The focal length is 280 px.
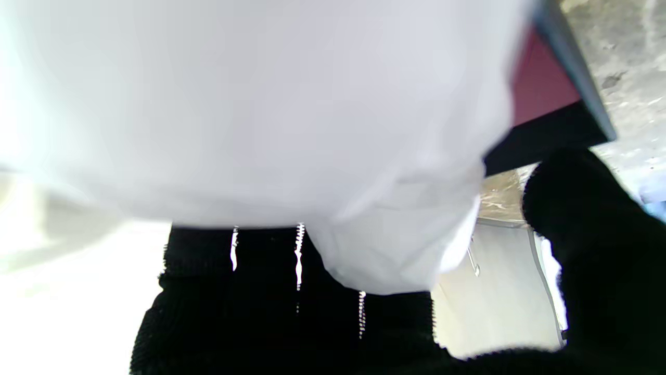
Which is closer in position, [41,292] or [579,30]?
[579,30]

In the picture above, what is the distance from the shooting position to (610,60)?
0.548ft

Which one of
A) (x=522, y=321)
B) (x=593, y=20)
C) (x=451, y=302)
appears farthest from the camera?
(x=522, y=321)

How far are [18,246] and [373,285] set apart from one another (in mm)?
357

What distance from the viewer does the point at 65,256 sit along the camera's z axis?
0.938 ft

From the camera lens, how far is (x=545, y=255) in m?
0.874

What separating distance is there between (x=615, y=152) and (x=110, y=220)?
1.829ft

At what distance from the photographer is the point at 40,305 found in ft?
0.877

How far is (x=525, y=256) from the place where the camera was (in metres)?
0.798

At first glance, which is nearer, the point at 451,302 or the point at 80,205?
the point at 80,205

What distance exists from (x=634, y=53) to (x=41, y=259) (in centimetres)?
49.6

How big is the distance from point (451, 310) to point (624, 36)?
533mm

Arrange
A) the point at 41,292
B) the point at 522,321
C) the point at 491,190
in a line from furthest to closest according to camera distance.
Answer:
1. the point at 522,321
2. the point at 491,190
3. the point at 41,292

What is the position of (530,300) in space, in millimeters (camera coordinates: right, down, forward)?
(537, 296, 731)

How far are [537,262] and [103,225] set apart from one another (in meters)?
1.026

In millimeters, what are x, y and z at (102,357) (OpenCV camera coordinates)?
(-224, 174, 284)

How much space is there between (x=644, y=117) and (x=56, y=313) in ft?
1.840

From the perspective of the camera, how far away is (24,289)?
263 millimetres

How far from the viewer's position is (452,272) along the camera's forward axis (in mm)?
601

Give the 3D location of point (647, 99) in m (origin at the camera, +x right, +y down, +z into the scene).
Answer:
(0.242, -0.065, 0.207)

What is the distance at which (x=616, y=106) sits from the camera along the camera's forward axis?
21.5 centimetres

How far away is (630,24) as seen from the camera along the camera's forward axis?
0.143 metres
